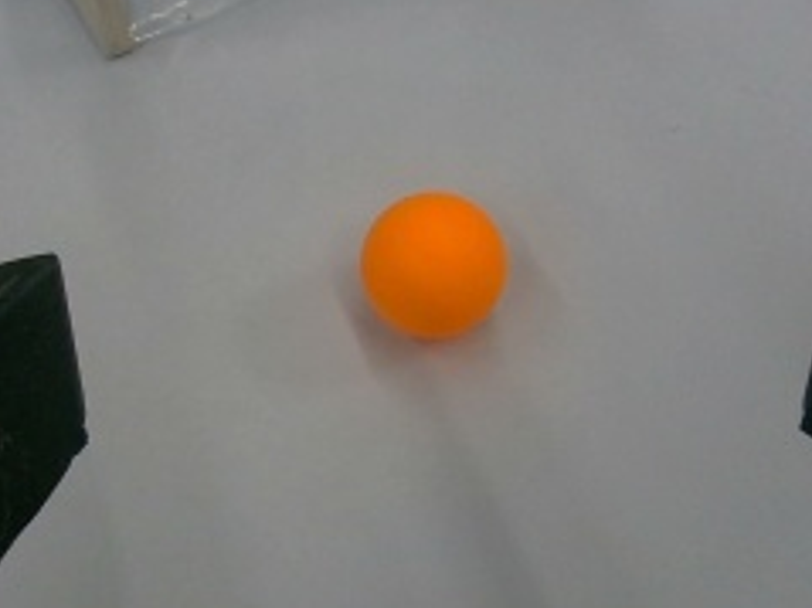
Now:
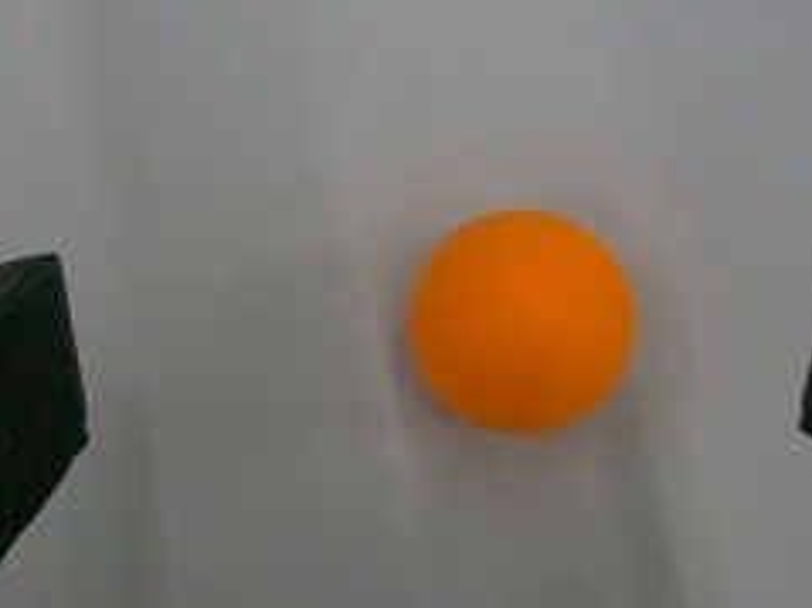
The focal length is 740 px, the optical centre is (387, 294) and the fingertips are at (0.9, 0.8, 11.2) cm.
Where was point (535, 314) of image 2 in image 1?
[440, 243]
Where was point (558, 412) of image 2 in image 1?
[463, 315]
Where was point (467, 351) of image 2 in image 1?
[402, 278]
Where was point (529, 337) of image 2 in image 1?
[439, 258]
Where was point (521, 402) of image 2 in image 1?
[442, 308]
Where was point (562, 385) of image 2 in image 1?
[465, 291]
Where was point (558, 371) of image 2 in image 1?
[461, 281]
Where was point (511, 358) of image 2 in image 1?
[430, 275]
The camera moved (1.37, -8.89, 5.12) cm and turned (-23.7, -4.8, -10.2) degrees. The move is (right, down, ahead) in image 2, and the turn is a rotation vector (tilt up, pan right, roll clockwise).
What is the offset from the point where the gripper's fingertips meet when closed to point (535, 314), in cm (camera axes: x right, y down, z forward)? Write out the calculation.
Same point in image 1: (440, 243)
Lens distortion: small
Corrected for the turn = (440, 243) rotated by (23.7, 4.8, 10.2) degrees = (553, -76)
Shift in y = -76 - 314 = -390 px
Pixels from centre = -76 - 294 = -370 px
Depth = (focal length * move down - pixels from centre * move ahead) / shift = (740 * (-8.89) - (-370) * 5.12) / (-390) = (-6578.6 - (-1894.4)) / (-390) = -4684.2 / (-390) = 12.0 cm
Right of the camera = (x - centre x) * depth / focal length = (535 - 387) * 12.0 / 740 = 2.4 cm
Down from the camera = (y - centre y) * depth / focal length = (314 - 294) * 12.0 / 740 = 0.3 cm
Offset = (right, down, depth) - fingertips = (2.4, 0.3, 12.0) - (0.9, 0.8, 11.2) = (1.5, -0.5, 0.8) cm
Between the fingers? maybe
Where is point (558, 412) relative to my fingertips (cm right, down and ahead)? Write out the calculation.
Same point in image 1: (463, 315)
Lens distortion: small
Corrected for the turn = (463, 315) rotated by (23.7, 4.8, 10.2) degrees = (559, 15)
Shift in y = 15 - 412 = -397 px
Pixels from centre = 15 - 294 = -279 px
Depth = (focal length * move down - pixels from centre * move ahead) / shift = (740 * (-8.89) - (-279) * 5.12) / (-397) = (-6578.6 - (-1428.48)) / (-397) = -5150.12 / (-397) = 13.0 cm
Right of the camera = (x - centre x) * depth / focal length = (558 - 387) * 13.0 / 740 = 3.0 cm
Down from the camera = (y - centre y) * depth / focal length = (412 - 294) * 13.0 / 740 = 2.1 cm
Offset = (right, down, depth) - fingertips = (3.0, 2.1, 13.0) - (0.9, 0.8, 11.2) = (2.1, 1.3, 1.8) cm
Between the fingers? maybe
